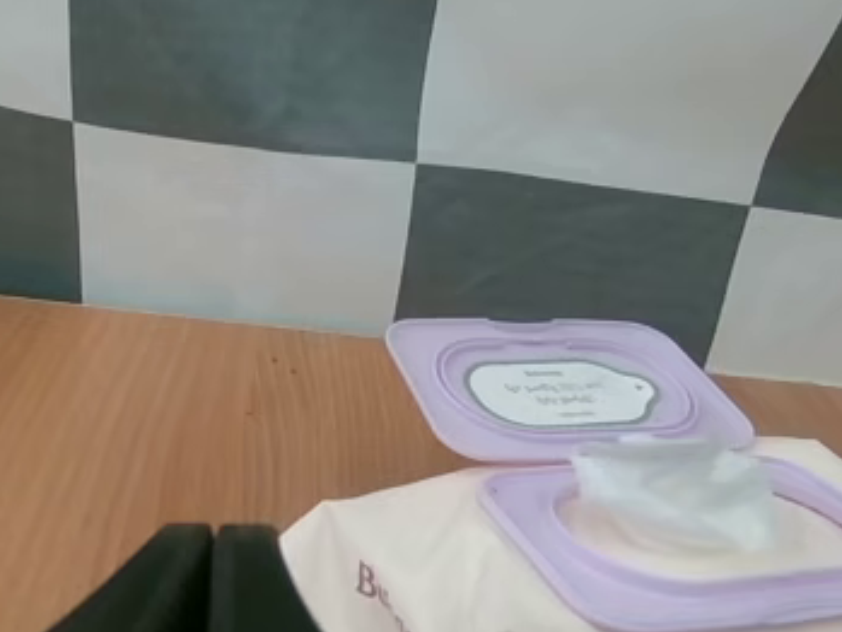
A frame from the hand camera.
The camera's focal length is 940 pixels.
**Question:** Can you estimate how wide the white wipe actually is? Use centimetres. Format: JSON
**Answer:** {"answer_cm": 2.5}

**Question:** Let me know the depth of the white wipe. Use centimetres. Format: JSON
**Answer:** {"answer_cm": 22.3}

